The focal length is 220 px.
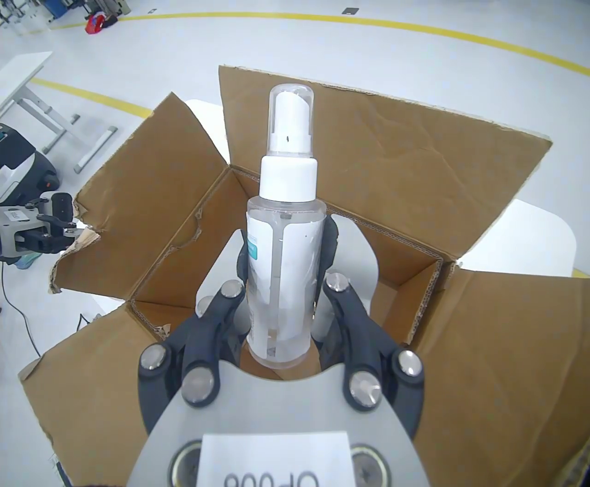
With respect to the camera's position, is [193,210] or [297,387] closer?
[297,387]

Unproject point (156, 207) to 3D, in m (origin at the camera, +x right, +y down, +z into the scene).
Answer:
(-0.150, -0.035, 0.255)

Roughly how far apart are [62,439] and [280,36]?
2.45 meters

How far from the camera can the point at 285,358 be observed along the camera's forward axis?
0.404 feet

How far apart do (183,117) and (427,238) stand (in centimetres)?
28.3

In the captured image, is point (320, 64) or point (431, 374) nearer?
point (431, 374)

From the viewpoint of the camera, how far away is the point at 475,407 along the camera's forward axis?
13.2 centimetres

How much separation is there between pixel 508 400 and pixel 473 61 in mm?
1980

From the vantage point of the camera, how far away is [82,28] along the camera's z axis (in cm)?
308.4

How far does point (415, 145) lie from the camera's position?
17.0 cm

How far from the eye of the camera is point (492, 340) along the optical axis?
147 millimetres

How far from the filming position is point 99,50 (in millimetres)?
2520

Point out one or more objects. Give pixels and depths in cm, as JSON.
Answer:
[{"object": "spray bottle", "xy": [282, 258], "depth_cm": 10.3}]

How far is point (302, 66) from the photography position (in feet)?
5.12

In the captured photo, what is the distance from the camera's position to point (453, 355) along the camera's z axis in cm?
16.3

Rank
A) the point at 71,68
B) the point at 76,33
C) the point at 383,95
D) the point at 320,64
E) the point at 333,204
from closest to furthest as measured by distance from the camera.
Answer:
the point at 383,95 → the point at 333,204 → the point at 320,64 → the point at 71,68 → the point at 76,33

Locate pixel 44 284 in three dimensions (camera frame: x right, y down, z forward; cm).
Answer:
(-154.1, 29.7, 132.8)

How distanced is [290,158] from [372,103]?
0.12 m
